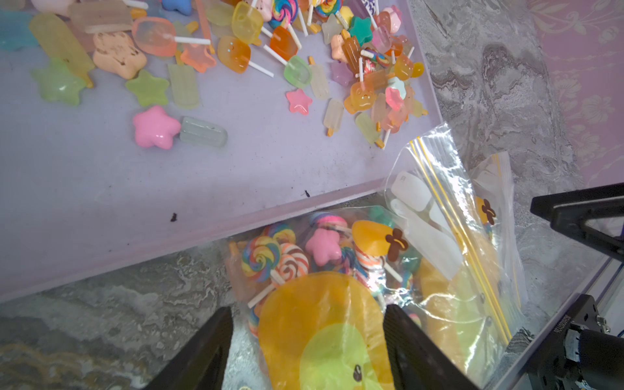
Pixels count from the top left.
how far in front of the tool tip is the lilac tray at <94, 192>, along the approach
Give it in inches. Tell me briefly. -> It's 1.7 in.
how far in front of the tool tip is the ziploc bag at <471, 320>, along the approach
Give it in inches. Tell me briefly. -> It's 1.4 in.
How far sideways must you move the gripper to be aligned with the lilac tray in inches? Tell me briefly. -> About 4.6 in to the left, I think.
need to line up on the ziploc bag at <471, 320>, how much each way
Give it in inches. Reply in plain English. -> 4.4 in to the right and 2.2 in down, then it's aligned.
